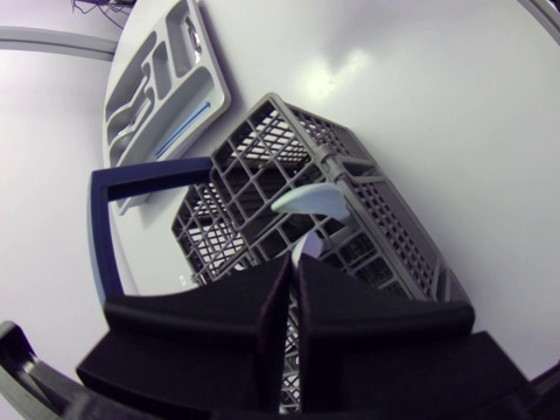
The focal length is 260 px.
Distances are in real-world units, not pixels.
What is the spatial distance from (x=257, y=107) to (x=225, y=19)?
293 mm

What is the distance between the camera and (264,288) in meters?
0.07

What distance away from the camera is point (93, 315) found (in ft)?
1.62

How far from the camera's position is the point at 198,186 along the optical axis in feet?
0.60

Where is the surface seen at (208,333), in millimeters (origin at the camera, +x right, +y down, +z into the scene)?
(-12, 21, 40)

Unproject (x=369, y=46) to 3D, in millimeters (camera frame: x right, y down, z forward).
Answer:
(85, -159, 211)

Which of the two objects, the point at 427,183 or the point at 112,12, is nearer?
the point at 427,183

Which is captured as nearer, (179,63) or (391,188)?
(391,188)

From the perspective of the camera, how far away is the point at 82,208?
0.60m

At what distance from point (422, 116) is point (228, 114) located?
24.0 centimetres

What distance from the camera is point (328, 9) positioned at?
8.94 inches

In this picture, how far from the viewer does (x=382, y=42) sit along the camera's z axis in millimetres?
202

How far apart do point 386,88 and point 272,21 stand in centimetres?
17.8

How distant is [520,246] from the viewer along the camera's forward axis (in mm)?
154

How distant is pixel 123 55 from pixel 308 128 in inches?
29.90

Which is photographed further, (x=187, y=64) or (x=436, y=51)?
(x=187, y=64)

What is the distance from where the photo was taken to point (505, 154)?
0.15m

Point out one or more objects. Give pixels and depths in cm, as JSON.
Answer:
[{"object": "pale utensil", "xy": [312, 202], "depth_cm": 10.7}]
